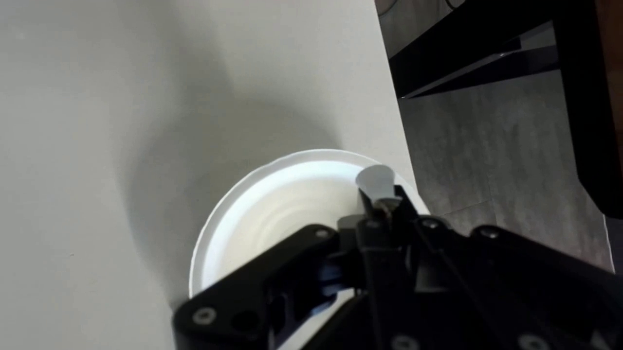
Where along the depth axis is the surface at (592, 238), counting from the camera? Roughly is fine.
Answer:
1381 millimeters
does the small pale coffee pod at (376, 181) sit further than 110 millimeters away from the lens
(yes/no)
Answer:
yes
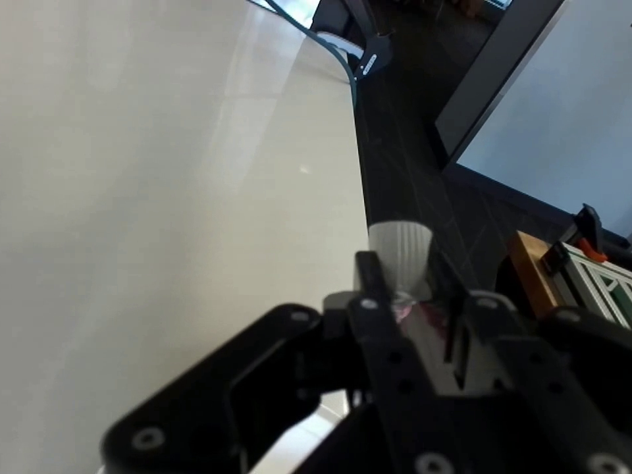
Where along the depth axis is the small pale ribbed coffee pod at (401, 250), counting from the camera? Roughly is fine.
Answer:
162 millimeters
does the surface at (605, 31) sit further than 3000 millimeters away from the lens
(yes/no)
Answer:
no
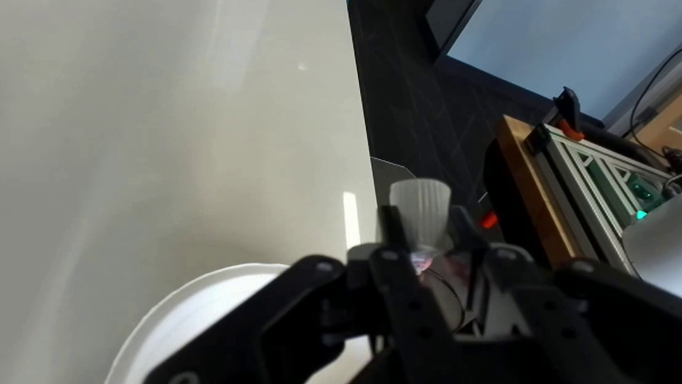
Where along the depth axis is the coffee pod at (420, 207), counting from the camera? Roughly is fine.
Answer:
158 millimeters
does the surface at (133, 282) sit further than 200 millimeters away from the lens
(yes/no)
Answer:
yes
